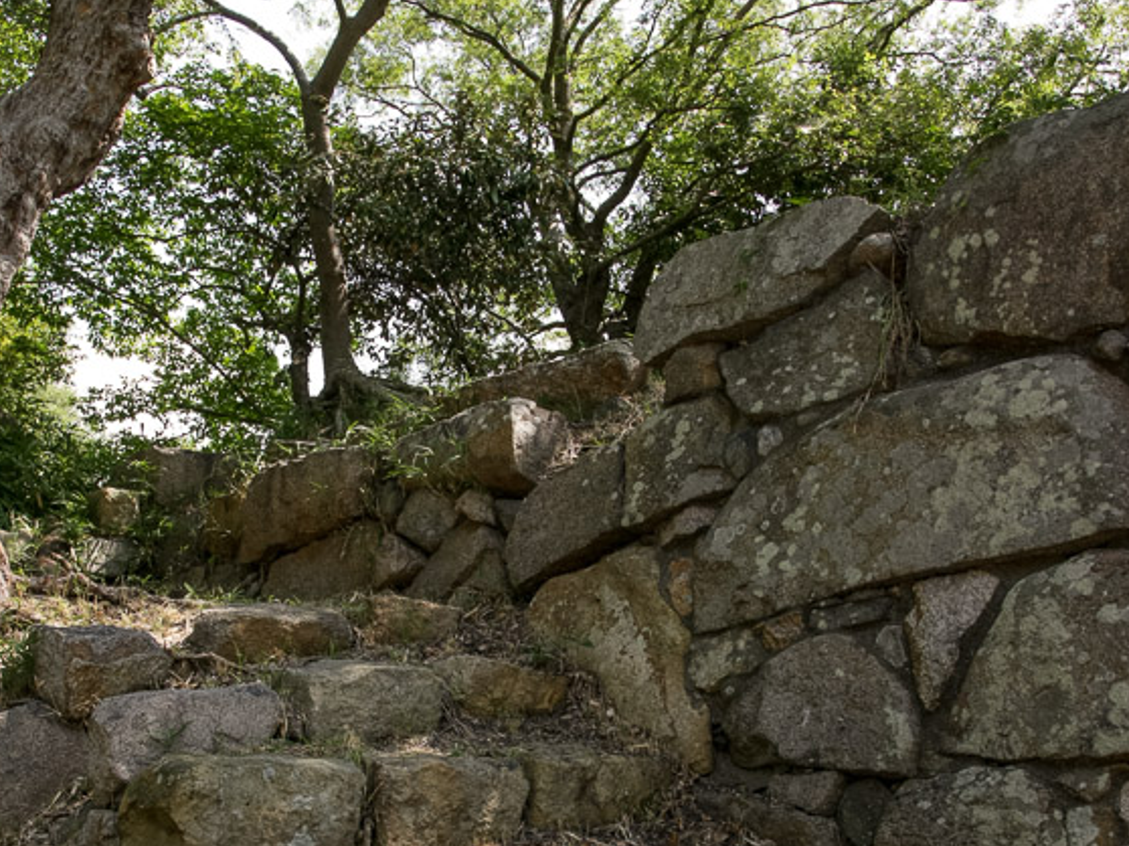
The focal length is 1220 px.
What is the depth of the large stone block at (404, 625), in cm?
418.8
